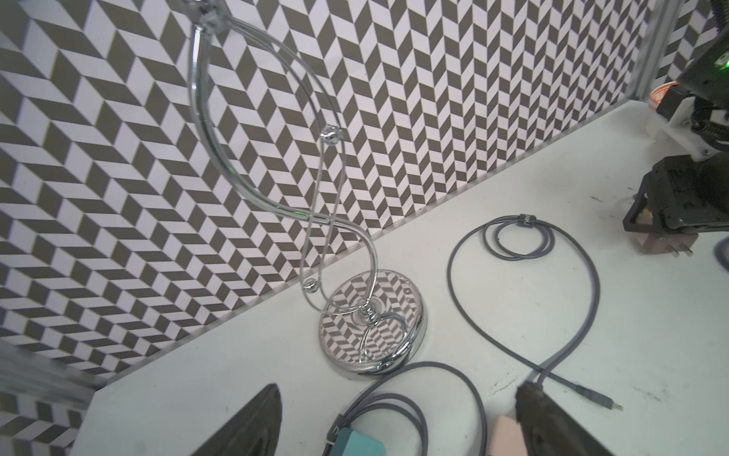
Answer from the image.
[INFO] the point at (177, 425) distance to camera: 32.8 centimetres
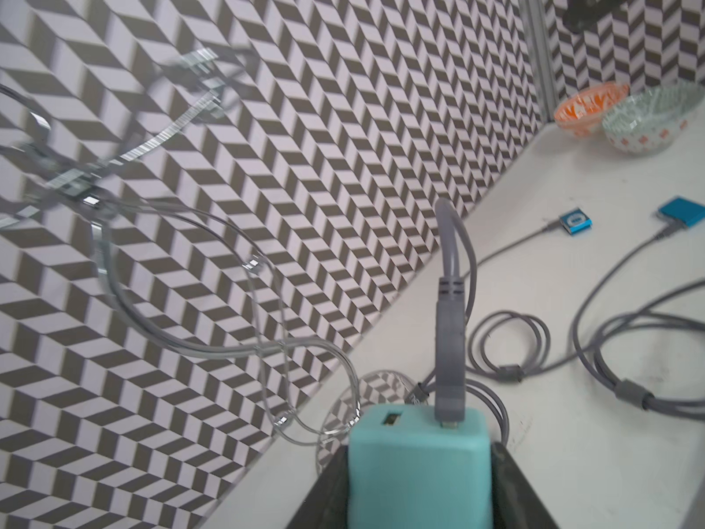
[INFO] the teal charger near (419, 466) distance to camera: 6.8 centimetres
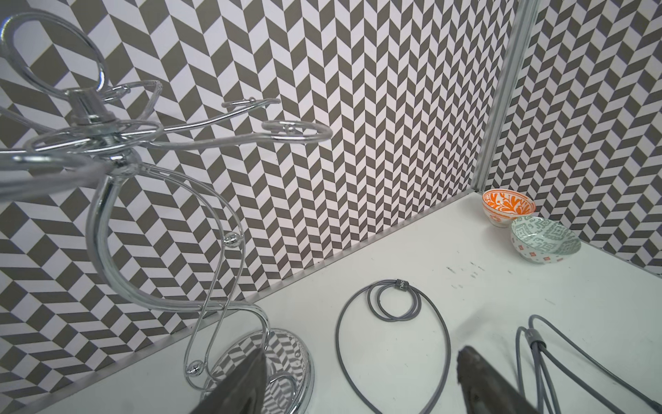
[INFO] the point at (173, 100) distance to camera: 26.6 centimetres
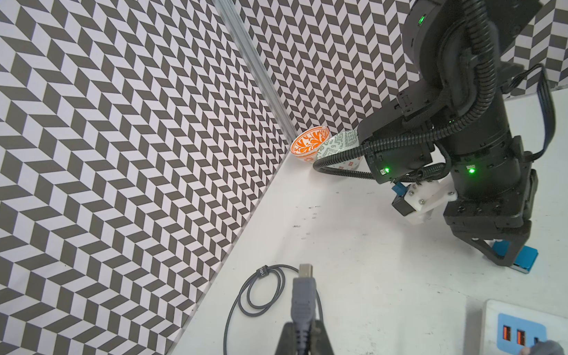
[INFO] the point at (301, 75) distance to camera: 67.5 centimetres
